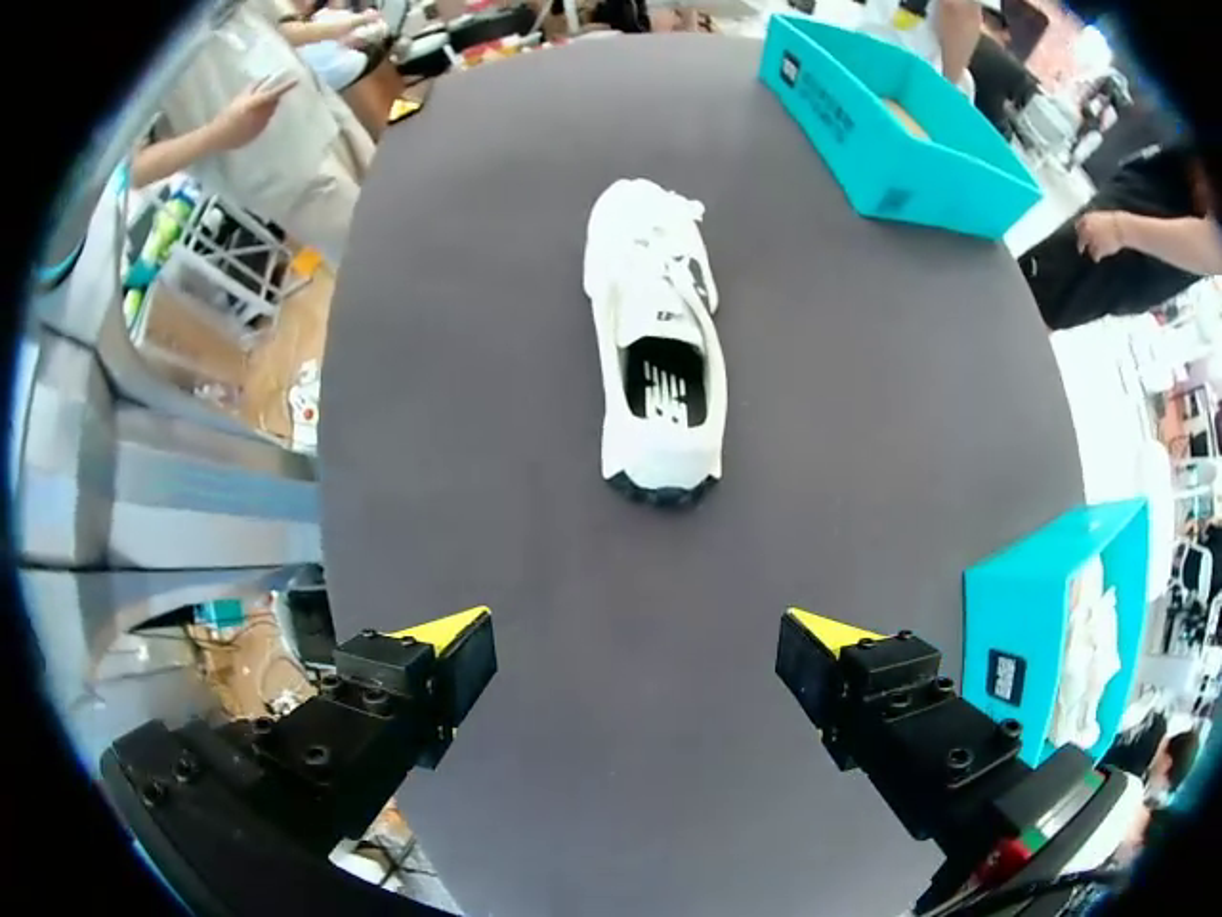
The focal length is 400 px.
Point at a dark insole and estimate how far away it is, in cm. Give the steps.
Pixel: (663, 373)
Edge pixels: (625, 383), (703, 383)
Apparent size = 703 - 625 = 78 px
True size ≈ 5.0 cm
Depth = focal length · true size / apparent size = 400 · 5.0 / 78 = 25.6 cm
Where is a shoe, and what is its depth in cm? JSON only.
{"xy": [652, 287], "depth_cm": 24.8}
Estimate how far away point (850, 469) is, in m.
0.32
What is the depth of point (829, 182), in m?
0.36
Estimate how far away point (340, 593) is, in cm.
31.1
